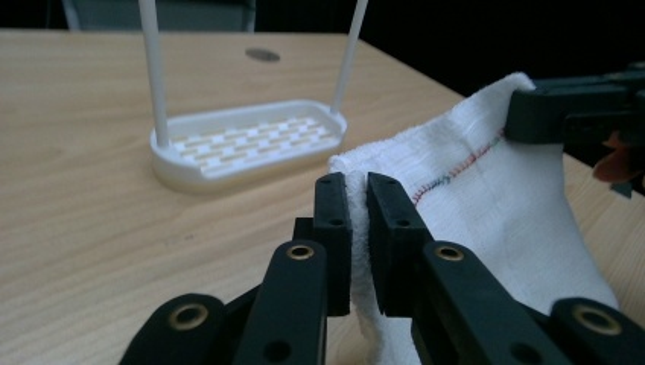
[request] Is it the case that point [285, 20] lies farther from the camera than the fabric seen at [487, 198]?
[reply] yes
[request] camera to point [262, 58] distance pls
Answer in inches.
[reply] 17.9 in
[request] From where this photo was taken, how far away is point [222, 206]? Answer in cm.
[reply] 22.6 cm
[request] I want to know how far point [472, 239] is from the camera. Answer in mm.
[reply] 124 mm
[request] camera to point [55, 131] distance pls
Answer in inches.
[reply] 9.7 in
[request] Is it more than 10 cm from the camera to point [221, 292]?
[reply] yes
